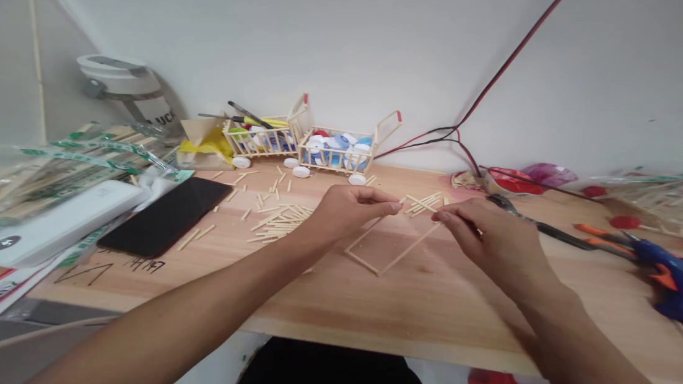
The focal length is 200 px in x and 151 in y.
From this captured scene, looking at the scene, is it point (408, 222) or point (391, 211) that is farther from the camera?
point (408, 222)

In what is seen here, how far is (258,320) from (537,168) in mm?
572

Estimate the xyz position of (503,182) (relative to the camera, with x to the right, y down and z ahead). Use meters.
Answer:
(0.347, -0.026, 0.427)

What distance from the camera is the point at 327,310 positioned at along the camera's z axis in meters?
0.22

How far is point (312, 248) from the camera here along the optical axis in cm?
18.5

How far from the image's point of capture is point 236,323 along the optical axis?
0.18 m

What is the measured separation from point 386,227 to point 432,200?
127mm

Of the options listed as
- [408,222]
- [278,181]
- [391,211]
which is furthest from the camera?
[278,181]

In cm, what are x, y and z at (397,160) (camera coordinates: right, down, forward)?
(12.4, -9.1, 43.4)

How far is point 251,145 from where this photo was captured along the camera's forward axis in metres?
0.35

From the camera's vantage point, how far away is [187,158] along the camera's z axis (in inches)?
13.60

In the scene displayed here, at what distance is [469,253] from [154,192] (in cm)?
43.5

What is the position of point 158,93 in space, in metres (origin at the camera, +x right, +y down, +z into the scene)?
(-0.325, -0.233, 0.334)

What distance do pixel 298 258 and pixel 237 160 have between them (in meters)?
0.29

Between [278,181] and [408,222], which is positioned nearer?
[408,222]

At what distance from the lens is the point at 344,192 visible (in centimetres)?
22.5

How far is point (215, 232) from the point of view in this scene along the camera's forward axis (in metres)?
0.28

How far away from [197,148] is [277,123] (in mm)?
156

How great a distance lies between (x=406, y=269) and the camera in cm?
26.8

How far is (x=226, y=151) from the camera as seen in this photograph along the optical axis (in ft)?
1.24

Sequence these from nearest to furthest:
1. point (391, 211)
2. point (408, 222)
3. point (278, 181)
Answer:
1. point (391, 211)
2. point (408, 222)
3. point (278, 181)

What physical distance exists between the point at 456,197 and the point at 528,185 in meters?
0.14
